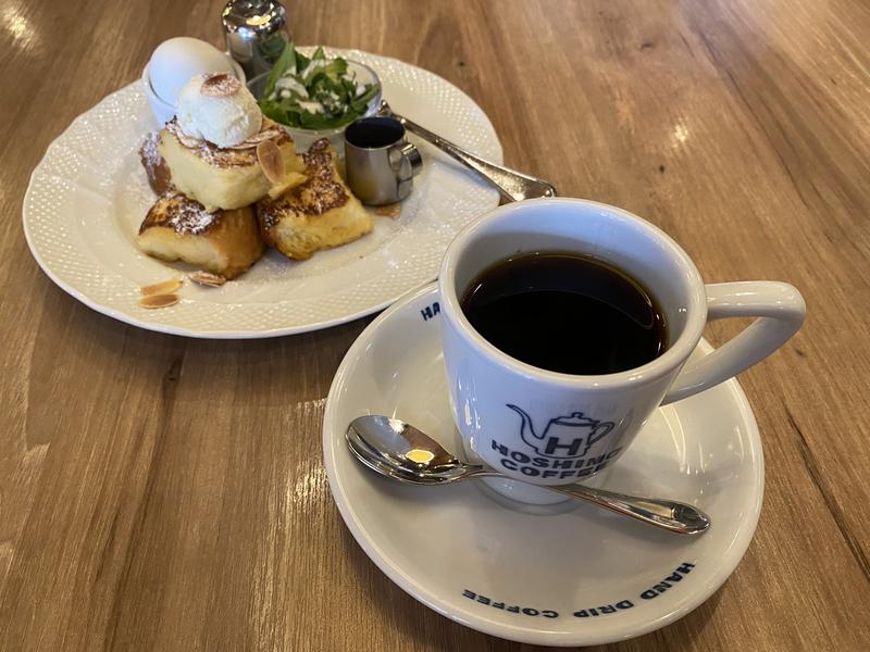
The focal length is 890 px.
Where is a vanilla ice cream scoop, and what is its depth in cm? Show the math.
Pixel: (218, 110)
Endpoints: (178, 96), (261, 125)
Size in the image = √((261 − 178)² + (125 − 96)²) = 88 px
Actual size ≈ 4.0 cm
Depth = focal length × actual size ÷ size in the image = 890 × 4.0 ÷ 88 = 40.5 cm
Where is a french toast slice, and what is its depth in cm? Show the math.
Pixel: (224, 166)
Endpoints: (166, 164), (302, 166)
Size in the image = √((302 − 166)² + (166 − 164)²) = 136 px
Actual size ≈ 6.3 cm
Depth = focal length × actual size ÷ size in the image = 890 × 6.3 ÷ 136 = 41.2 cm
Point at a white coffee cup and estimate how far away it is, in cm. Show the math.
Pixel: (598, 404)
Endpoints: (451, 401), (784, 284)
Size in the image = √((784 − 451)² + (401 − 284)²) = 353 px
Actual size ≈ 11.2 cm
Depth = focal length × actual size ÷ size in the image = 890 × 11.2 ÷ 353 = 28.2 cm
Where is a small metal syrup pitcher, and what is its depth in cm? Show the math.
Pixel: (380, 161)
Endpoints: (370, 117), (389, 203)
Size in the image = √((389 − 370)² + (203 − 117)²) = 88 px
Actual size ≈ 4.4 cm
Depth = focal length × actual size ÷ size in the image = 890 × 4.4 ÷ 88 = 44.5 cm
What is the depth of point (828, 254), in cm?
40.0
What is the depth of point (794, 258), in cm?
40.0
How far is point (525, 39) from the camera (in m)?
0.53
